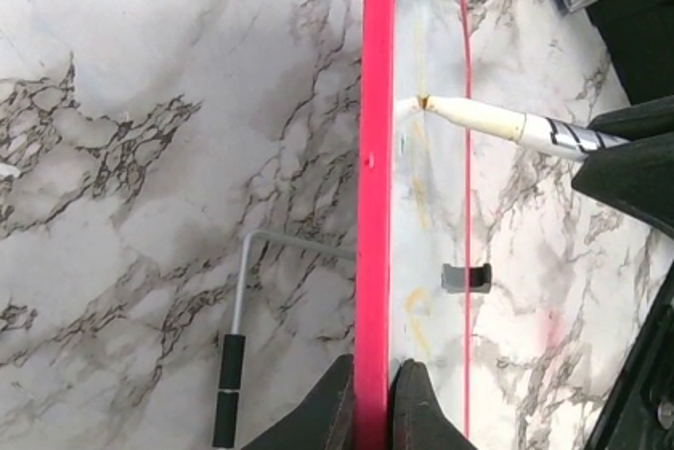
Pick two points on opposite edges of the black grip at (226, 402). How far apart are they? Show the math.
Actual size ≈ 5.4 cm
Endpoints: (222, 448), (234, 334)
Size in the image = √((234 - 222)² + (448 - 334)²) = 115 px
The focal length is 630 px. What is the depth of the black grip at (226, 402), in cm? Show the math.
Depth = focal length × actual size / size in the image = 630 × 5.4 / 115 = 29.6 cm
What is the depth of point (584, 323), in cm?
52.1
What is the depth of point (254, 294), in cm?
31.8
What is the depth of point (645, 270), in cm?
59.7
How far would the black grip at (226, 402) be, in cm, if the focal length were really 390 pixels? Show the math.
Depth = focal length × actual size / size in the image = 390 × 5.4 / 115 = 18.3 cm
